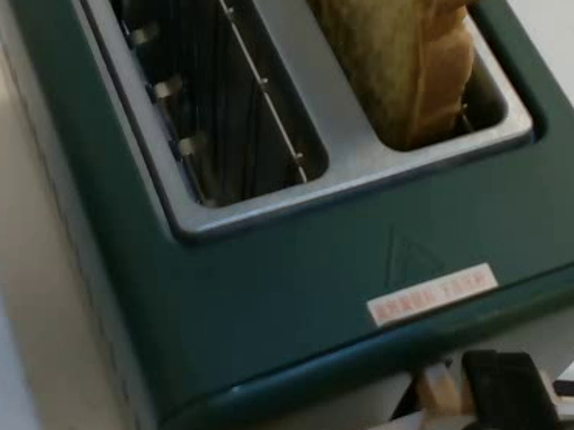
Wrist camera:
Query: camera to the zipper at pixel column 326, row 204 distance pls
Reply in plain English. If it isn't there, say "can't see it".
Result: can't see it
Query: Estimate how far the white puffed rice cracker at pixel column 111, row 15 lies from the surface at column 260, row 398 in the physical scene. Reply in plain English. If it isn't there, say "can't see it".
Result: can't see it
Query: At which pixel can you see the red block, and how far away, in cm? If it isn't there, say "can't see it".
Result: can't see it
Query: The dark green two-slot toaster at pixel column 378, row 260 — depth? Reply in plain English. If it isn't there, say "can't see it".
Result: The camera is 20.6 centimetres from the dark green two-slot toaster at pixel column 378, row 260.
